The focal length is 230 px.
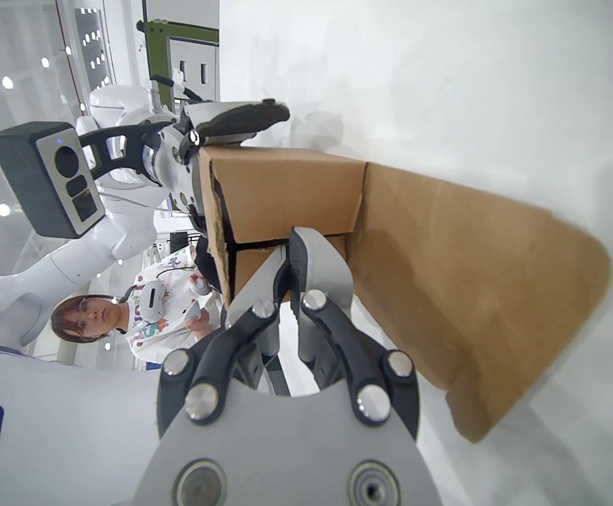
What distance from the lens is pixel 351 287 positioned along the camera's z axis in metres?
0.095

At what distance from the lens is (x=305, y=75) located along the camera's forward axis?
168mm

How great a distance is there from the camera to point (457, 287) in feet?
0.274

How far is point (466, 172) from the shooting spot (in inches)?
3.02

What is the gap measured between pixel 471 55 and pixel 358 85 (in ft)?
0.200

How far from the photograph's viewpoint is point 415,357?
0.105 meters

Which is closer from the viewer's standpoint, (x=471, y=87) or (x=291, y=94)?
(x=471, y=87)

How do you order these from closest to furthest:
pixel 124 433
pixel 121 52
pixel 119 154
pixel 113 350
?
1. pixel 119 154
2. pixel 124 433
3. pixel 113 350
4. pixel 121 52

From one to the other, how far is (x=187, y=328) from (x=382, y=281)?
847 mm

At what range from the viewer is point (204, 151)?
0.118 meters

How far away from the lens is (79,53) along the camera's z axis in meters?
4.305

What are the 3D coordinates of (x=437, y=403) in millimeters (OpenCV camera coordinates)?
(62, 74, 97)

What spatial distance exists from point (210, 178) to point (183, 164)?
79mm

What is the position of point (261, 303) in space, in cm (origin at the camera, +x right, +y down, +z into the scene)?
(-1.5, 2.3, 8.5)

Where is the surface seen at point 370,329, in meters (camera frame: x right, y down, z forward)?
(0.042, 0.055, 0.139)

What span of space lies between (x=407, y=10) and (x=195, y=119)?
4.49 inches

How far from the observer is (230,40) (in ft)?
1.181

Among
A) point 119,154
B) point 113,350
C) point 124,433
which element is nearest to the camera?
point 119,154

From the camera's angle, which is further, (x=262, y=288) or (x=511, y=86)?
(x=262, y=288)

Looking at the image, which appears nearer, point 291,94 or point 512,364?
point 512,364

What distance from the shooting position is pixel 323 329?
2.96 inches

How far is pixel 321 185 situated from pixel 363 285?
0.065 metres

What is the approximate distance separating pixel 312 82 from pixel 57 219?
18.5cm
